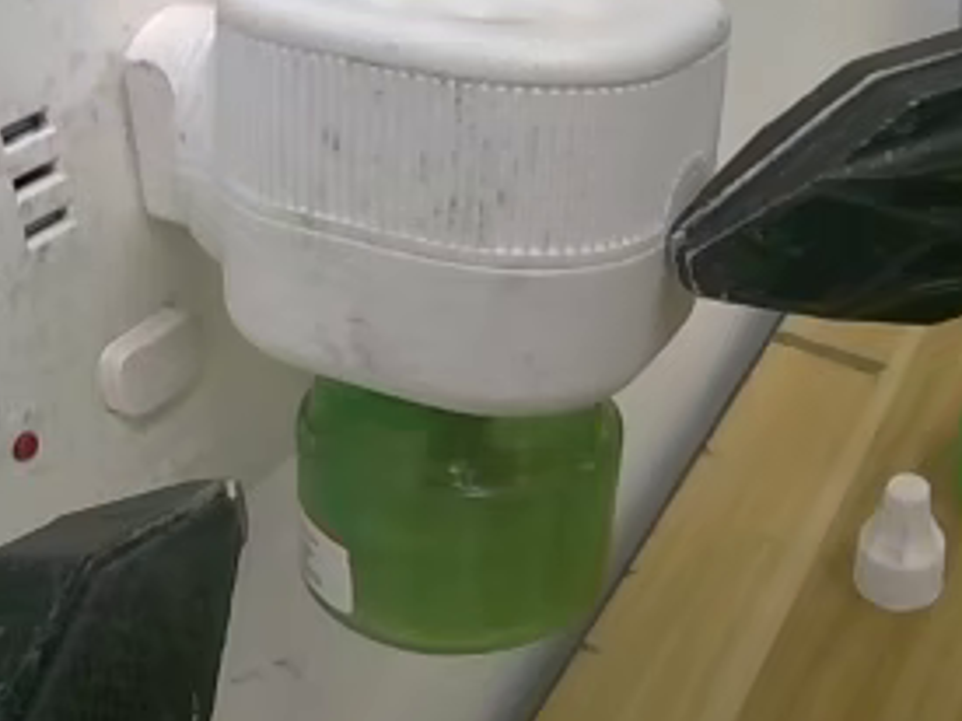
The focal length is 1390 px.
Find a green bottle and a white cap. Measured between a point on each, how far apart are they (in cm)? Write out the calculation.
Green bottle: pixel (449, 526), depth ~ 17.5 cm
White cap: pixel (900, 544), depth ~ 42.0 cm
Difference in the image plane ~ 11.4 cm
Depth difference = 42.0 - 17.5 = 24.5 cm
Straight-line distance = sqrt(difference in the image plane**2 + depth difference**2) = sqrt(11.4**2 + 24.5**2) = 27.0 cm
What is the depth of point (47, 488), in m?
0.18
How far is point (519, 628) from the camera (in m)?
0.19
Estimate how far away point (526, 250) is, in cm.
14.6
